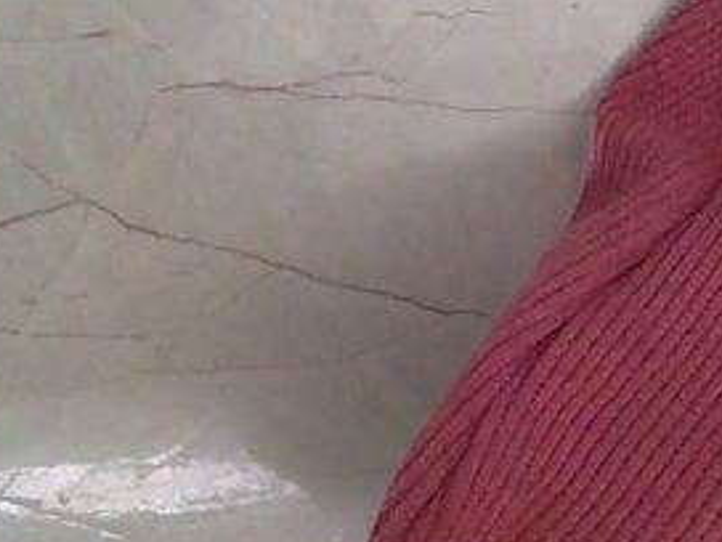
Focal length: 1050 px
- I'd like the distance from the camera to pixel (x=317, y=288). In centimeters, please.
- 12.0cm
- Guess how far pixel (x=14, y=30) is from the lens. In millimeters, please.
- 104mm
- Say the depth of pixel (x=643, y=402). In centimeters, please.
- 10.6cm
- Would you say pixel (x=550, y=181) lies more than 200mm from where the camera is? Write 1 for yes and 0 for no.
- 0
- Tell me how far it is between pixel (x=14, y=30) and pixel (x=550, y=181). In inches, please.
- 2.4in
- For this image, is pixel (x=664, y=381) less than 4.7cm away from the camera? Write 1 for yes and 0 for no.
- 0
